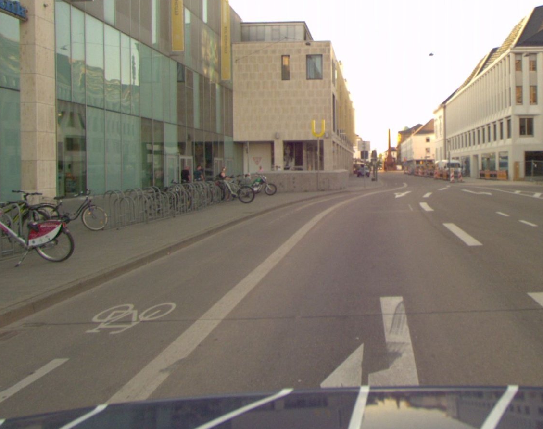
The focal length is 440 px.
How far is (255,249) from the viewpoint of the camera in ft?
30.4

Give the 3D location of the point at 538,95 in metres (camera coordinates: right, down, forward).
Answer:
(26.23, -11.49, 37.73)

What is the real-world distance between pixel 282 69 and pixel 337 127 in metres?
8.96

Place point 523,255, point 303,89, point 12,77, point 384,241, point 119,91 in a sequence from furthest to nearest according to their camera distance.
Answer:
point 303,89 > point 119,91 > point 12,77 > point 384,241 > point 523,255

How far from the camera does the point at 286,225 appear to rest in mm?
12616

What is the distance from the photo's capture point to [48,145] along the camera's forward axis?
628 inches

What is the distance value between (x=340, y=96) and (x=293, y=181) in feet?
79.8

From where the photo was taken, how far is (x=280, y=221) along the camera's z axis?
44.6 feet

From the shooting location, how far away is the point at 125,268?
783 cm

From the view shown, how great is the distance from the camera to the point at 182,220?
14.5 metres

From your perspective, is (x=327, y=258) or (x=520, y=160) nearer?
(x=327, y=258)

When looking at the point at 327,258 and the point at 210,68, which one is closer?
the point at 327,258

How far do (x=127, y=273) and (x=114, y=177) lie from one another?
19.2 m

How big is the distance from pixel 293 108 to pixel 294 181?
18.8m

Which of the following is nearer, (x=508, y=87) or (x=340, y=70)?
(x=508, y=87)

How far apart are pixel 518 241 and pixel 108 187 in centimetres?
2193

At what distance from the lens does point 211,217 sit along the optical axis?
15009 mm

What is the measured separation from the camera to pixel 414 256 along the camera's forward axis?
24.5 feet

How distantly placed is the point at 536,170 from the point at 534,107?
25.7ft

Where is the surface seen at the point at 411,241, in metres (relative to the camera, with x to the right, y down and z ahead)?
(2.95, 0.58, 8.79)

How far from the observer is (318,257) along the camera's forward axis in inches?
314

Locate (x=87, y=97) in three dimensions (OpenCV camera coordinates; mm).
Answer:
(-8567, -5823, 23306)

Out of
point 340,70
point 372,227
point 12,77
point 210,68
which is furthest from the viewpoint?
point 340,70
